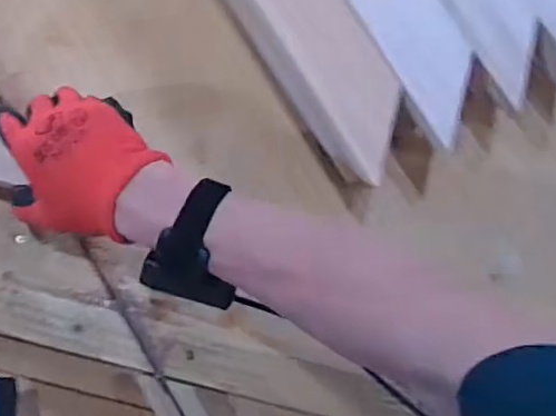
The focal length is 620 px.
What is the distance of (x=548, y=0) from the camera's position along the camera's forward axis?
550mm

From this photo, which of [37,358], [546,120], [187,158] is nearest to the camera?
[37,358]

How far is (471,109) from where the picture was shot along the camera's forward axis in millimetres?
604

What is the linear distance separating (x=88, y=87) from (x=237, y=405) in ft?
1.022

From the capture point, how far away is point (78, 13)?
0.568 meters

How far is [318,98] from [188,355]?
22.5 cm

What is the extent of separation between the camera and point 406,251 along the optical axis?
1.850ft

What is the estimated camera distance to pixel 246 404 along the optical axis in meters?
0.506

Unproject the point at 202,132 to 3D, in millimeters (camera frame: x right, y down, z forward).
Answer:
(-71, -68, 561)

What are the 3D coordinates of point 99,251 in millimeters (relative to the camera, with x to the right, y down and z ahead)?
(-151, 37, 503)

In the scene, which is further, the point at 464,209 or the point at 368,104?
the point at 464,209

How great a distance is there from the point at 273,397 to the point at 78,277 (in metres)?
0.189

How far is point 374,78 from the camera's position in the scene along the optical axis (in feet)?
1.656

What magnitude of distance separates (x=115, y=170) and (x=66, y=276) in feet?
0.458

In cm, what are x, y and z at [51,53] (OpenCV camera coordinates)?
(-21.3, -14.6, 55.7)

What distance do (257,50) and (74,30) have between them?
17.3 centimetres

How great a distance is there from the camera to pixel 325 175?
564 millimetres

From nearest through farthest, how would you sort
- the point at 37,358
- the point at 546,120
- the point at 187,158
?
the point at 37,358 → the point at 187,158 → the point at 546,120

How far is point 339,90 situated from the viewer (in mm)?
502

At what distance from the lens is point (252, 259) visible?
1.259ft

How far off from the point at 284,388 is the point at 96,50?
1.125 ft

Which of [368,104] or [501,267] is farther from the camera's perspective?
[501,267]
